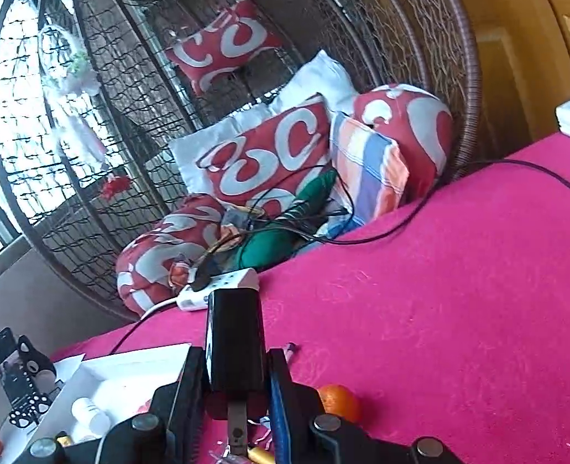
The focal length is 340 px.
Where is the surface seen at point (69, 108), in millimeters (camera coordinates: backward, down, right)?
(-625, -297, -474)

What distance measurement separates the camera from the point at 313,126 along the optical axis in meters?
0.836

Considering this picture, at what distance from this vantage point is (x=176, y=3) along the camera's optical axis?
2.654 ft

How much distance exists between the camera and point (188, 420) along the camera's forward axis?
0.075 metres

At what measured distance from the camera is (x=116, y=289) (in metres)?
0.657

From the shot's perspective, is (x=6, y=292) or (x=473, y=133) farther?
(x=6, y=292)

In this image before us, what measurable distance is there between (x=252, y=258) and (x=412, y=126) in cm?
33.7

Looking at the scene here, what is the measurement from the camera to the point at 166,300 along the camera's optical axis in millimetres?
537

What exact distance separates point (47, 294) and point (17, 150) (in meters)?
0.376

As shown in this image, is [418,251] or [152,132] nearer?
[418,251]

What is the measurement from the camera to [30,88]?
0.623 meters

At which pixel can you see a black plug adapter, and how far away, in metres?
(235, 343), 0.107 metres

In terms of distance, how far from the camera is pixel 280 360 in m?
0.105

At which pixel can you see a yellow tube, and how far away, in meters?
(263, 458), 0.207 meters

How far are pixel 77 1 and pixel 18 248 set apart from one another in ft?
2.250

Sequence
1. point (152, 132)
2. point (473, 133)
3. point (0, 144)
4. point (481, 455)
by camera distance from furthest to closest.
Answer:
point (152, 132) → point (0, 144) → point (473, 133) → point (481, 455)

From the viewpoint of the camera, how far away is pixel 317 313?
1.181 feet

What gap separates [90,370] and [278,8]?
3.310ft

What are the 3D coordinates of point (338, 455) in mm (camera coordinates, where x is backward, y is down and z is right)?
(-61, 47, 13)
